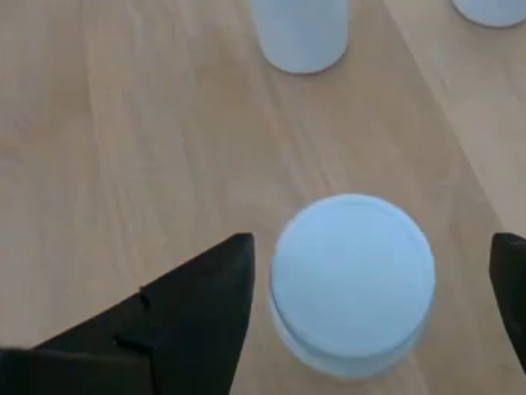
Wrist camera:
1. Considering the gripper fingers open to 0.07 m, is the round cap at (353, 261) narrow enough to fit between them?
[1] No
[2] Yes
2
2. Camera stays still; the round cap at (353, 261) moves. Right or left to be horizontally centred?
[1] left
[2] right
1
